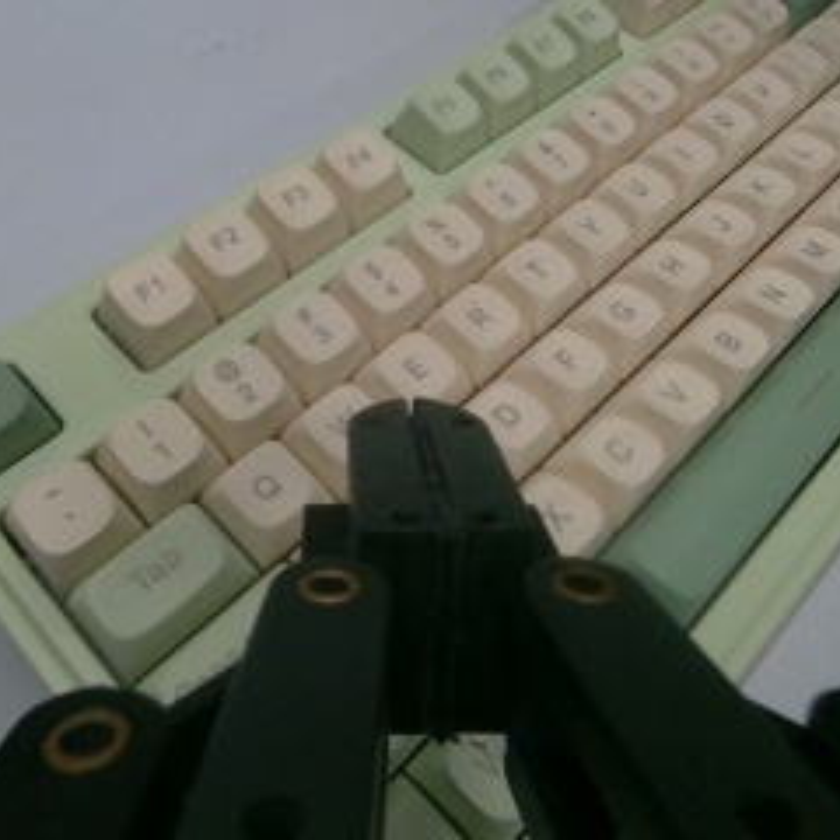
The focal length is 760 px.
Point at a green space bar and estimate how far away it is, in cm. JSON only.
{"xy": [680, 544], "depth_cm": 13.0}
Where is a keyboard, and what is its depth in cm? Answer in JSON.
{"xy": [680, 239], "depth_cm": 17.0}
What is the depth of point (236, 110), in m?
0.238
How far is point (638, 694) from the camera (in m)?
0.054
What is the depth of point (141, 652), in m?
0.118
